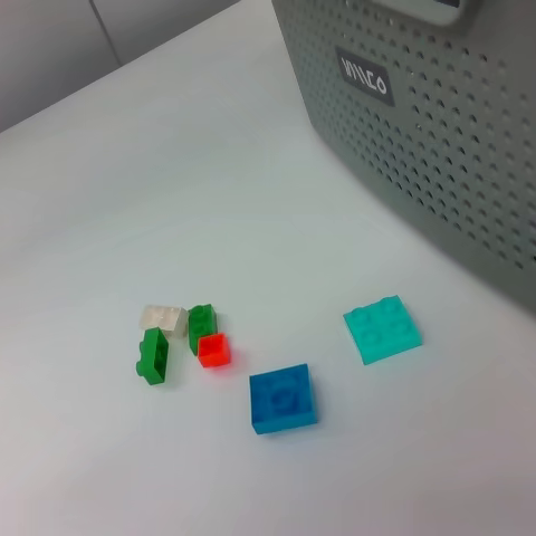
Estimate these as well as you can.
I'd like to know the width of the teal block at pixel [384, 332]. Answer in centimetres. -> My estimate is 3.1 centimetres.
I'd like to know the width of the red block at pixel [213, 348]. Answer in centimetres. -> My estimate is 1.8 centimetres.
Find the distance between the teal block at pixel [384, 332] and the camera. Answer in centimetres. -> 35.8 centimetres or so.
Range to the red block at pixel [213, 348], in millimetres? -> Maybe 393 millimetres.
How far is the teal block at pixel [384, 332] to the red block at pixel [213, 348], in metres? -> Best guess: 0.098 metres.
